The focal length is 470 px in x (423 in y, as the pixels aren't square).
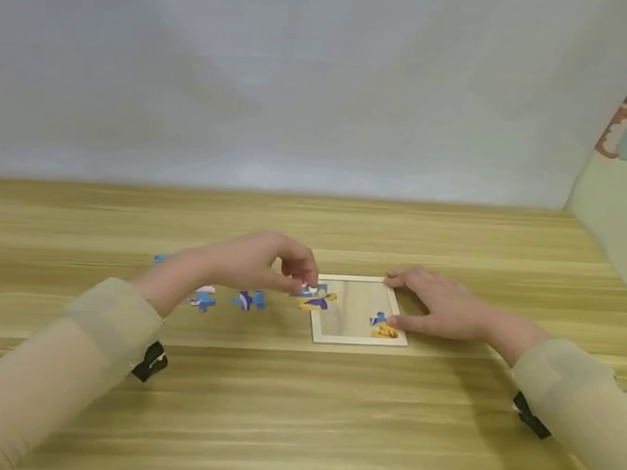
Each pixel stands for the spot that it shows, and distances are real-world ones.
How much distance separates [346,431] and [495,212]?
18.43 inches

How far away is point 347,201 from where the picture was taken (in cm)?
74.9

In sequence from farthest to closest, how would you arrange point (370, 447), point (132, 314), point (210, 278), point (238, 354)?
1. point (238, 354)
2. point (370, 447)
3. point (210, 278)
4. point (132, 314)

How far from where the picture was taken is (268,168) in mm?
716

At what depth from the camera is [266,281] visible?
459mm

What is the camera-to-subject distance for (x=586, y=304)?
0.666 m

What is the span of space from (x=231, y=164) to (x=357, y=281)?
0.882ft

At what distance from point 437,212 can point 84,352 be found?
57.6 cm

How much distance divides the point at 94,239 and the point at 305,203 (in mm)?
316

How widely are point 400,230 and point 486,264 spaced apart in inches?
5.04

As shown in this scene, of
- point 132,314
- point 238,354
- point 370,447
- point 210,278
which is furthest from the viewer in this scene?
point 238,354

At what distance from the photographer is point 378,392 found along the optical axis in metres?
0.516

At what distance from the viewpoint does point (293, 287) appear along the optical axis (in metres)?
0.488

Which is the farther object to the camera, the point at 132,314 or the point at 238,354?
the point at 238,354

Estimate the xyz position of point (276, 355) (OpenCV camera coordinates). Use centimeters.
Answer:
(-4.3, 14.8, 52.9)

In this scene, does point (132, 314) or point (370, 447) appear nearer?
point (132, 314)

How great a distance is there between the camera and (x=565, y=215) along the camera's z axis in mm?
797

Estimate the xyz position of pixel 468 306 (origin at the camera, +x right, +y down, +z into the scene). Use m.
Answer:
(0.162, 0.082, 0.524)

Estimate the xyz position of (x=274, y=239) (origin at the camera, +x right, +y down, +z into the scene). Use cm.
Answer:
(-3.9, 0.4, 46.6)

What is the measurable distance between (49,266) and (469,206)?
62.6 cm

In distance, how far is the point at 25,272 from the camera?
22.22 inches

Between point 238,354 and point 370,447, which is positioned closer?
point 370,447

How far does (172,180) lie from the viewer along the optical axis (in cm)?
69.5
